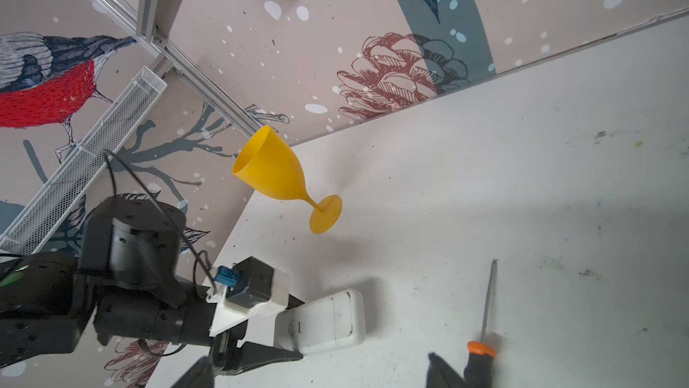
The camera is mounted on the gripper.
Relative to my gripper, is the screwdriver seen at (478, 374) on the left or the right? right
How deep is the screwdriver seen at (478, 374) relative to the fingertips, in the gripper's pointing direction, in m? 0.061 meters
